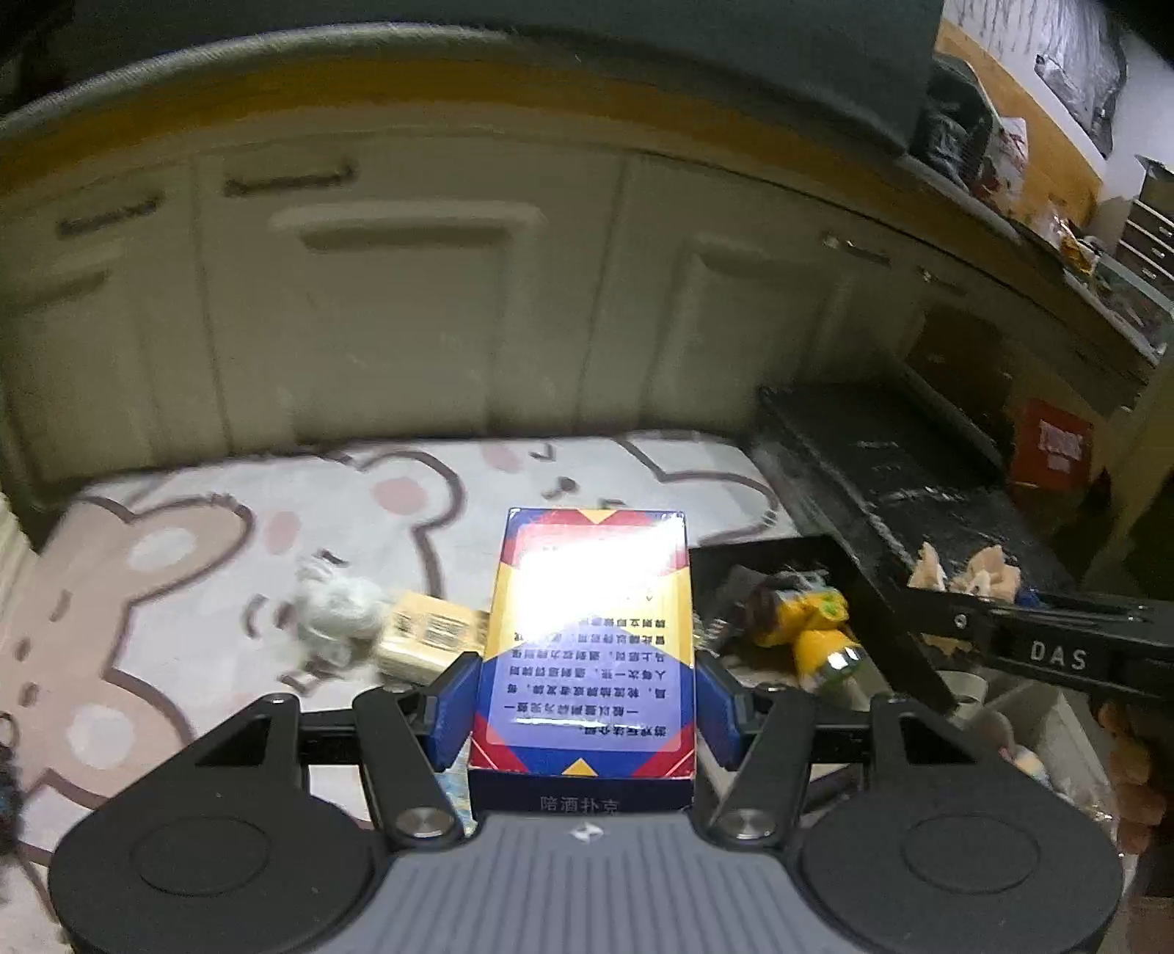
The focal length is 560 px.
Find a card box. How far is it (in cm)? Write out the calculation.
Pixel: (593, 631)
Endpoints: (482, 660), (694, 660)
Size in the image = 694 - 482 = 212 px
Physical size ≈ 5.2 cm
Depth = focal length * physical size / size in the image = 560 * 5.2 / 212 = 13.7 cm
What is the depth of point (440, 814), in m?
0.07
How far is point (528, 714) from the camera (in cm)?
12.5
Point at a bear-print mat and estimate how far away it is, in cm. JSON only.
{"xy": [183, 558], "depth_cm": 34.8}
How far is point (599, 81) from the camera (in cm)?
29.8
